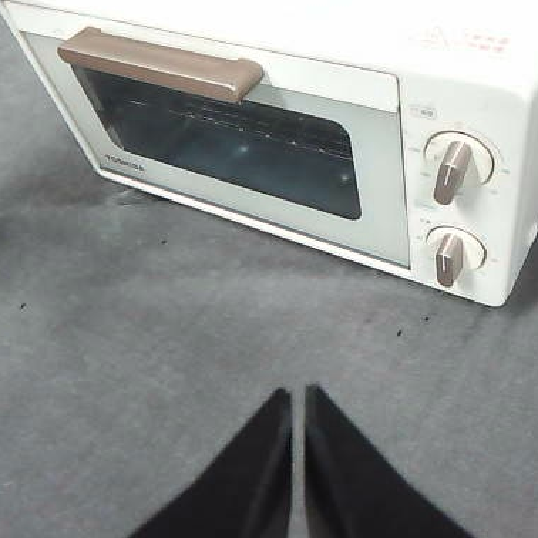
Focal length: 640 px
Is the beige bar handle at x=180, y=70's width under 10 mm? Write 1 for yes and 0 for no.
0

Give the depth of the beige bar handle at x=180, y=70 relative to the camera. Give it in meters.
Somewhere near 0.36 m.

